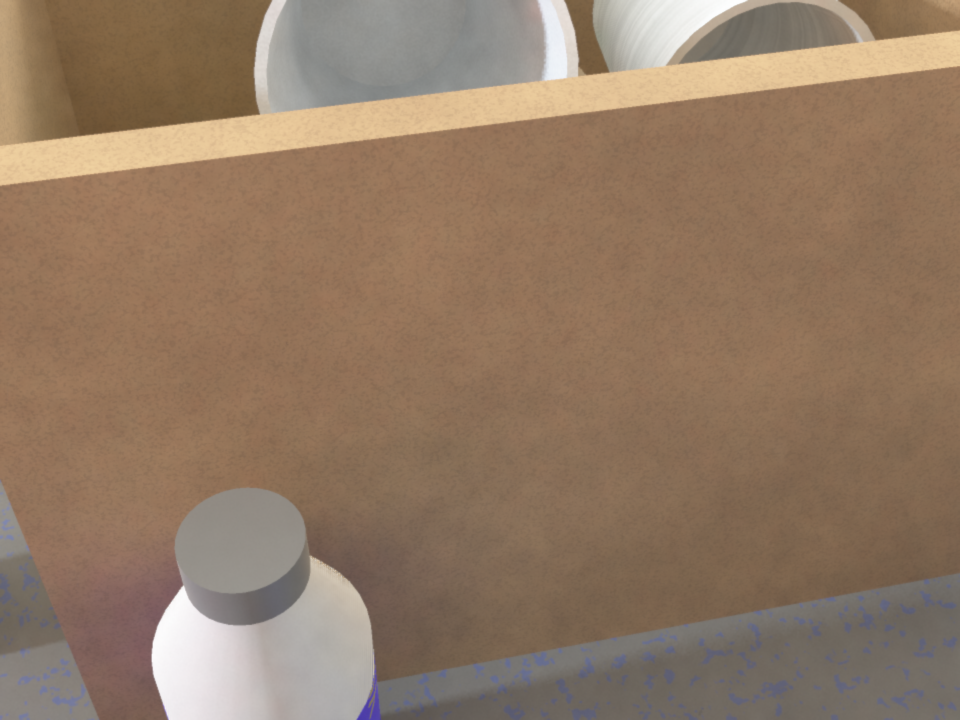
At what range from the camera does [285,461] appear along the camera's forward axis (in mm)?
348

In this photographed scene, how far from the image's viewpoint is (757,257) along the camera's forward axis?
331mm

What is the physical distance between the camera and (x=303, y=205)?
28.9 cm

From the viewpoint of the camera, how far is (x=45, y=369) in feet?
1.01

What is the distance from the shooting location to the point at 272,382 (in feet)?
1.07

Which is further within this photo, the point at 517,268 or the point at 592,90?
the point at 517,268

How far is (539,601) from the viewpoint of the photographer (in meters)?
0.42

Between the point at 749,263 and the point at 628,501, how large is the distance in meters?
0.09

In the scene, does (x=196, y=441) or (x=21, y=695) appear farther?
(x=21, y=695)

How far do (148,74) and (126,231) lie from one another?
20.3 cm

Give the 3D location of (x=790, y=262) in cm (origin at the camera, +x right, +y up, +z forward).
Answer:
(8.0, 2.5, 33.5)

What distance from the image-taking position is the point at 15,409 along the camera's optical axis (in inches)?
12.34

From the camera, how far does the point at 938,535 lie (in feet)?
1.46

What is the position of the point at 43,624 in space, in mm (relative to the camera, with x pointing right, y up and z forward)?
(-151, -91, 451)

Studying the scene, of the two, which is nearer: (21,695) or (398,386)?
(398,386)

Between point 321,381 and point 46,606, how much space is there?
0.19m

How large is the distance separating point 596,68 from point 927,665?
25.0 cm

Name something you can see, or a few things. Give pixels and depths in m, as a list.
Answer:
- bottle (261, 621): 0.300 m
